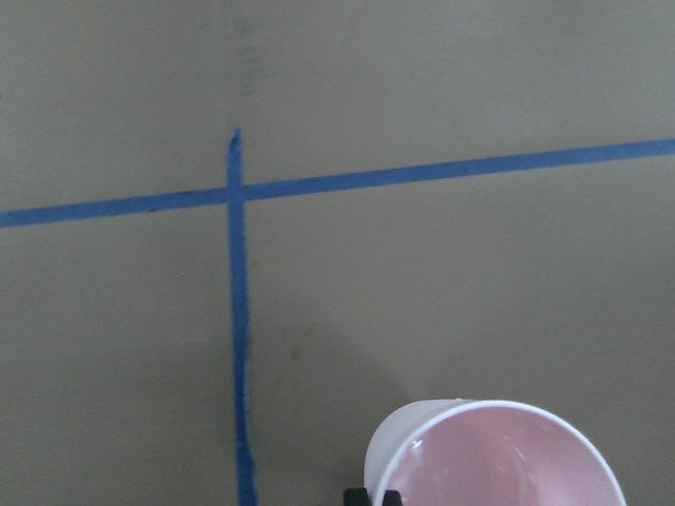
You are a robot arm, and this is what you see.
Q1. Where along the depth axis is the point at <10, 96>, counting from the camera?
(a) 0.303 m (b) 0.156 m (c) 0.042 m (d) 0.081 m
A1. a

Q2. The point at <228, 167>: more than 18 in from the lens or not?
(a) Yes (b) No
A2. b

